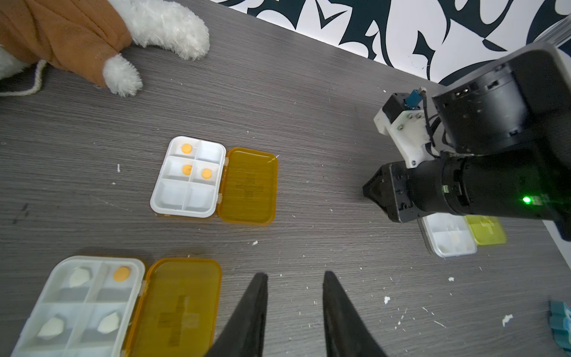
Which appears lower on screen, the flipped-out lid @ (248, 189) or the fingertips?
The fingertips
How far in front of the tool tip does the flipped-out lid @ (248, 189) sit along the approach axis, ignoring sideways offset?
Roughly 16.7 cm
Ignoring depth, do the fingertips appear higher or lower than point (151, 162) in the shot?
Lower
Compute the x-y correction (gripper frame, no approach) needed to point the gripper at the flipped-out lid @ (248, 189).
5.5 cm left, 5.2 cm down
